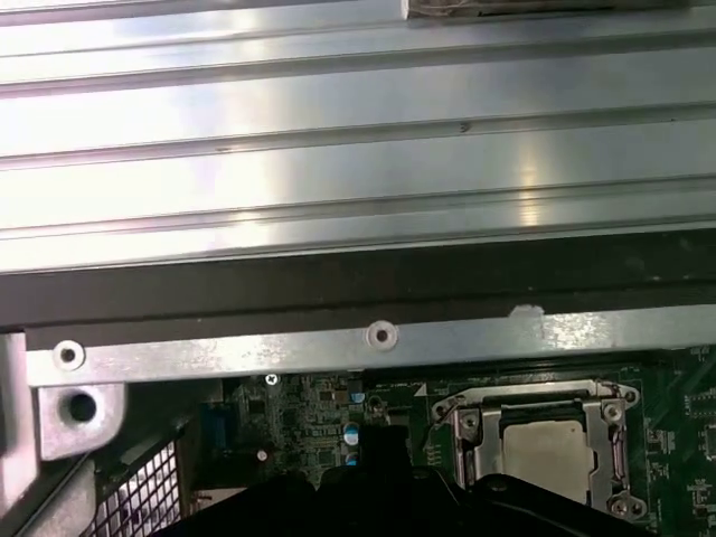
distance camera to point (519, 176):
24.5cm.
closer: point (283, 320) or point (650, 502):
Point (283, 320).
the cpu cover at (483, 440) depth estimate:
21.3cm.
